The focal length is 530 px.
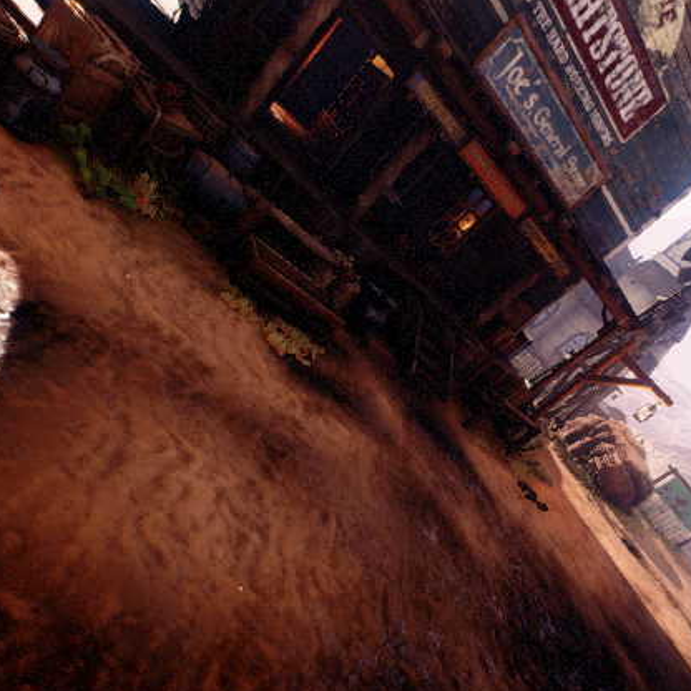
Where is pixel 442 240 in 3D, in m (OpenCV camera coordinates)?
(2.22, -2.34, 13.14)

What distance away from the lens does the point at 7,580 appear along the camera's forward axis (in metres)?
2.06

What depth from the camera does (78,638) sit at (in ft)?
6.81

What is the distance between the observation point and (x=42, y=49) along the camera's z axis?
190 inches

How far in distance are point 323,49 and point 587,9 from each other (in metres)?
8.36

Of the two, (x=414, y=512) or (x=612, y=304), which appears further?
(x=612, y=304)

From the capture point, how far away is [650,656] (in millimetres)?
8787

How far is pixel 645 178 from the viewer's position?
1322cm

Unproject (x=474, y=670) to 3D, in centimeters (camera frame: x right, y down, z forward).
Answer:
(111, 282, 432)

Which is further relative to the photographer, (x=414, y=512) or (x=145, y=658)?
(x=414, y=512)

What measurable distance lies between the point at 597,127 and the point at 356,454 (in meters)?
9.85

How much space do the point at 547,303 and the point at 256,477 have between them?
12.4m

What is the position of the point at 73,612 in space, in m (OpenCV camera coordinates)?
(-1.23, 1.20, 2.17)

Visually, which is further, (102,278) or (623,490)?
(623,490)

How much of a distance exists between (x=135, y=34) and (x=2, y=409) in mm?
6223

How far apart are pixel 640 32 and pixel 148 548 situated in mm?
12646

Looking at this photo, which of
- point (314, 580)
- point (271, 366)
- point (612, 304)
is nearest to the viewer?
point (314, 580)

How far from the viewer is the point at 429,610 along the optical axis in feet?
14.6

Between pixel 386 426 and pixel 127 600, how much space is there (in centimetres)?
494

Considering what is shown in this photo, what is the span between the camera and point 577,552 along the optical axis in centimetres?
1002

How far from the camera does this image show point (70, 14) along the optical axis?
17.1 ft

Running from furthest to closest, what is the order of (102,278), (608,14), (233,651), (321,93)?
(321,93)
(608,14)
(102,278)
(233,651)

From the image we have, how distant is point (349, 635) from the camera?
345 cm
